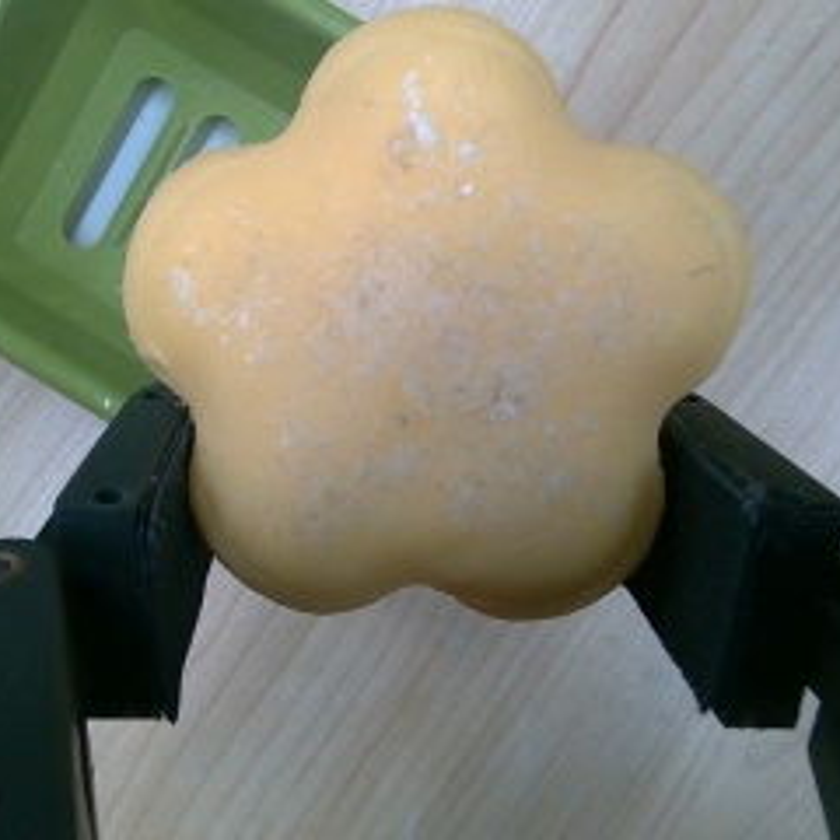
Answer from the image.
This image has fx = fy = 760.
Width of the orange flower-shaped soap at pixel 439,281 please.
2.2 inches.
